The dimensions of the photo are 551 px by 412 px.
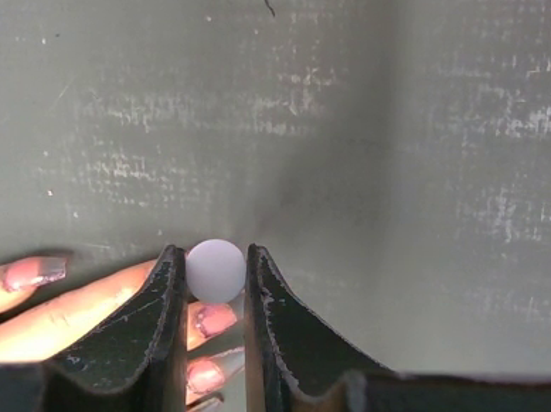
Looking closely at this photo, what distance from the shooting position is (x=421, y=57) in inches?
5.80

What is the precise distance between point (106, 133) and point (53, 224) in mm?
43

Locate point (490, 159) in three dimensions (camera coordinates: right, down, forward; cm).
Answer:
(5.7, -1.3, 15.2)

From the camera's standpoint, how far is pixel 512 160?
0.15 metres

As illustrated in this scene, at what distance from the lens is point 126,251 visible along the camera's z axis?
192 mm

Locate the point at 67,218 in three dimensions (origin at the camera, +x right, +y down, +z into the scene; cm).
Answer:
(-7.4, 0.5, 19.4)

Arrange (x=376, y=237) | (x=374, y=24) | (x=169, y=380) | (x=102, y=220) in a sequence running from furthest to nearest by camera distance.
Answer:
(x=102, y=220), (x=376, y=237), (x=374, y=24), (x=169, y=380)

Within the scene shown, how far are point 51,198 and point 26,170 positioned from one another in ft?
0.04

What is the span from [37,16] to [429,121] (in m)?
0.13

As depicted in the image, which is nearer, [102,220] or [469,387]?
[469,387]

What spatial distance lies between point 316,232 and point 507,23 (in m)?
0.08

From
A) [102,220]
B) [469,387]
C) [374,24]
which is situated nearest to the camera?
[469,387]

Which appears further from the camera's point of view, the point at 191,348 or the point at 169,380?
the point at 191,348

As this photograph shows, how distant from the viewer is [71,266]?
20.0 centimetres

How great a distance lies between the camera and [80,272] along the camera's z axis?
0.20m

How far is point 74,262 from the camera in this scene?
0.20 m

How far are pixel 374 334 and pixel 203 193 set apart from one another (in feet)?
0.23

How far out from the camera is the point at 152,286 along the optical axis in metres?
0.11

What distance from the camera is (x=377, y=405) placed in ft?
0.12

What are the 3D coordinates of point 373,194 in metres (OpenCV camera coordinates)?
(0.028, -0.003, 0.163)

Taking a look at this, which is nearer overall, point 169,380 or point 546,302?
point 169,380

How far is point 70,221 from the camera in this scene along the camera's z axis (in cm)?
19.4

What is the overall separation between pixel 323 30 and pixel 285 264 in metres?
0.07
